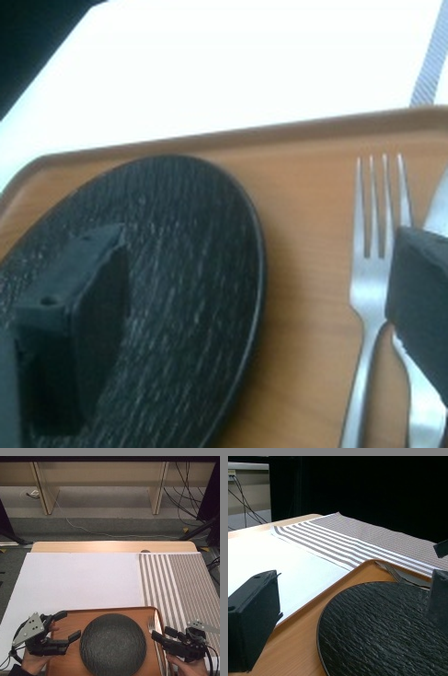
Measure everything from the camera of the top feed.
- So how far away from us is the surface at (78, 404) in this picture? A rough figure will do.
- 3 in, roughly.
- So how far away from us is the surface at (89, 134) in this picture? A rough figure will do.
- 16 in, roughly.
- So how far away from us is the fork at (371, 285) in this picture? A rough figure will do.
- 7 in, roughly.
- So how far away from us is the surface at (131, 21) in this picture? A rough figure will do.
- 20 in, roughly.
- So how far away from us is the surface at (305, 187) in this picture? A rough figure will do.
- 9 in, roughly.
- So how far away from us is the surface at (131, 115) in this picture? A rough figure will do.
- 15 in, roughly.
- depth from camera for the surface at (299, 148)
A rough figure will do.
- Looks like 10 in.
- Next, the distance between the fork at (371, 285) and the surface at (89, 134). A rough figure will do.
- Approximately 12 in.
